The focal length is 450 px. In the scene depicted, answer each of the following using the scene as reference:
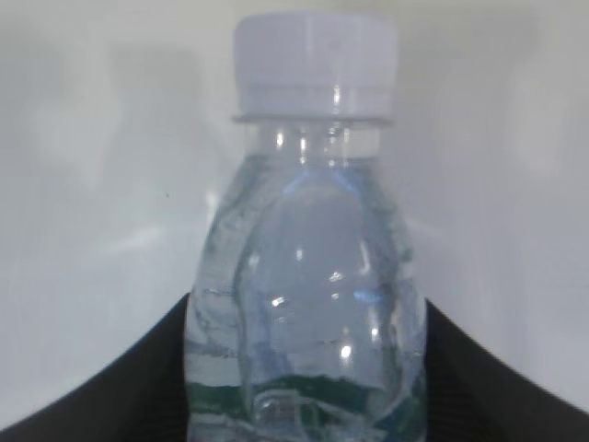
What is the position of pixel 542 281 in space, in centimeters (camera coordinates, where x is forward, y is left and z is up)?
(20.7, -11.2, -3.4)

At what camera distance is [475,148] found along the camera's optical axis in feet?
0.700

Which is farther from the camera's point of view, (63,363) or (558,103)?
(558,103)

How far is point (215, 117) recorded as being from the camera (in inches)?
8.02

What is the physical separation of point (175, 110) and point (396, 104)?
10.1 centimetres

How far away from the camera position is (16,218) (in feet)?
0.623

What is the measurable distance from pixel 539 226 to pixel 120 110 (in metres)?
0.197

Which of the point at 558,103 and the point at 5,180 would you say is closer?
the point at 5,180

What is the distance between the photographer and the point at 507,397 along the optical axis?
0.072 metres

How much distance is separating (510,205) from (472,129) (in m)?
0.040

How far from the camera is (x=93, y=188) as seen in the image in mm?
194

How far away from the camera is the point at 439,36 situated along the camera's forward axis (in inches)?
8.64

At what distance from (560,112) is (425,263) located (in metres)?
0.101

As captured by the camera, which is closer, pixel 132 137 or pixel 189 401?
pixel 189 401

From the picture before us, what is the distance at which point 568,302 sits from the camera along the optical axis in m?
0.207

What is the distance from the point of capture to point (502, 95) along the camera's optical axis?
8.60 inches

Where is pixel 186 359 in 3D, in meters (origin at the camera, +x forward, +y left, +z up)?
(0.096, 0.023, -0.032)
